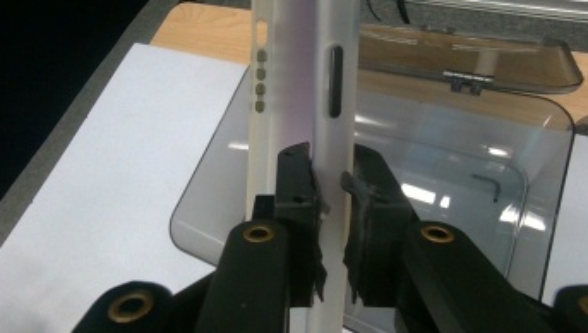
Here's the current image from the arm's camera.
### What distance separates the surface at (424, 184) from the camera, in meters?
0.33 meters.

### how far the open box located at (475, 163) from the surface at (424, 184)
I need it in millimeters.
46 millimeters.

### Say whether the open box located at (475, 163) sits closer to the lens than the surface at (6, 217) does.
Yep.

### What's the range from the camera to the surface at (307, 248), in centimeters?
8 centimeters.

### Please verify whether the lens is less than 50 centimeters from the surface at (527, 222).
Yep.

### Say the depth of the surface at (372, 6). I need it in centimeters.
127 centimeters.

